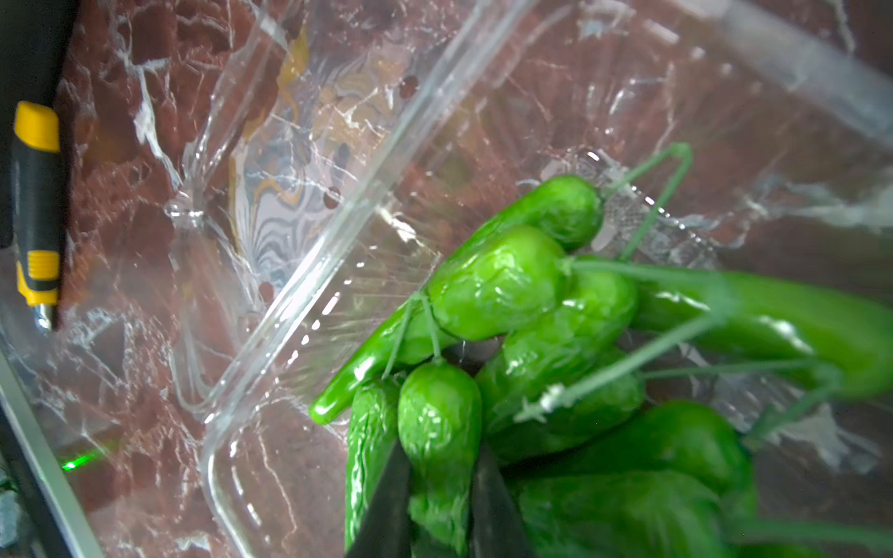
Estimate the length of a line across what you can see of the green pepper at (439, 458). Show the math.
Real span ≈ 1.6 cm
Edge pixels: (409, 458), (476, 458)
Apparent span = 476 − 409 = 67 px
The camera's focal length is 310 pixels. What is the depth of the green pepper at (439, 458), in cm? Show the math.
Depth = focal length × real span ÷ apparent span = 310 × 1.6 ÷ 67 = 7.4 cm
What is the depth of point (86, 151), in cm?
23.0
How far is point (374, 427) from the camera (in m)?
0.09
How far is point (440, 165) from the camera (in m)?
0.13
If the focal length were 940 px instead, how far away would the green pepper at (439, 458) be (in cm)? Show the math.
Depth = focal length × real span ÷ apparent span = 940 × 1.6 ÷ 67 = 22.4 cm
